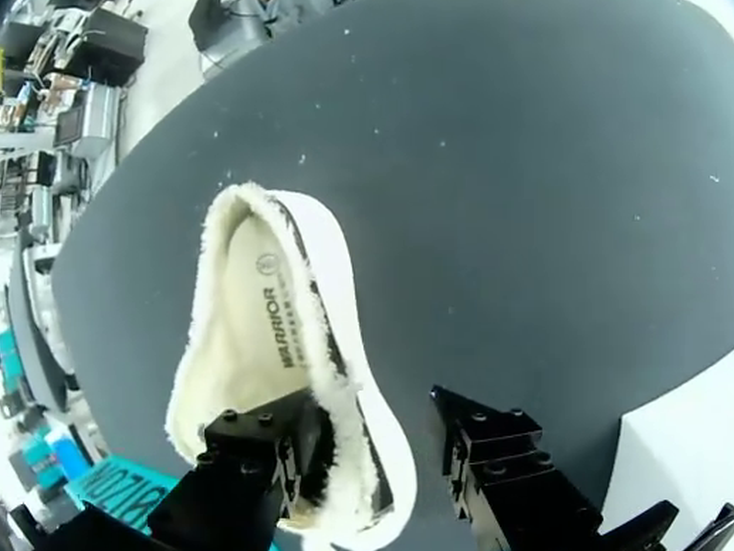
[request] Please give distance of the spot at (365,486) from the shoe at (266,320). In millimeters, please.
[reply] They're about 109 millimeters apart.
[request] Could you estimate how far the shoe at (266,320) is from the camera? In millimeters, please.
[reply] Estimated at 171 millimeters.
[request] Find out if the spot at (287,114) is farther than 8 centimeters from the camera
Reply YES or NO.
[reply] YES.
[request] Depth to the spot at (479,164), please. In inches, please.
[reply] 6.0 inches.
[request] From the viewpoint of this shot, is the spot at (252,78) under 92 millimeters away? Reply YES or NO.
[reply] NO.
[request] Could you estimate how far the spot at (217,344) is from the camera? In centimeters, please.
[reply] It's roughly 14.6 centimeters from the lens.
